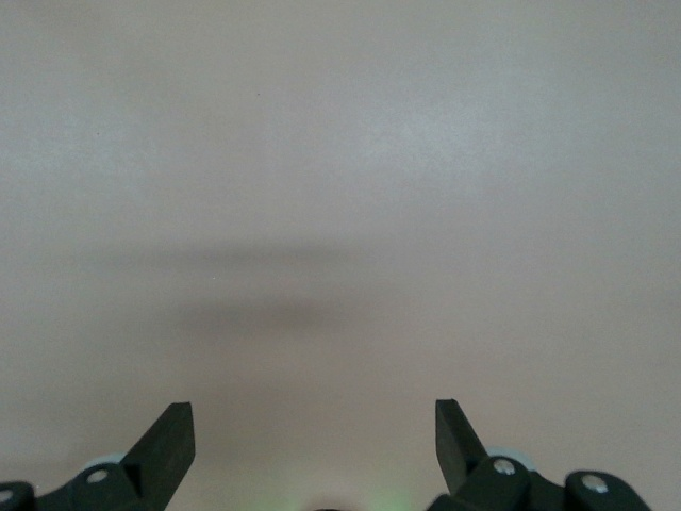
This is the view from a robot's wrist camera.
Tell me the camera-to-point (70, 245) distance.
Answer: Roughly 61.3 centimetres from the viewpoint.
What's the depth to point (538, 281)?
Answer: Its depth is about 60.3 centimetres.
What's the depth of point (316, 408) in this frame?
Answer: 65.1 centimetres.
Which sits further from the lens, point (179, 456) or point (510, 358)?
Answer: I'd go with point (510, 358).
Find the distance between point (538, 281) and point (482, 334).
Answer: It's about 11.4 centimetres.
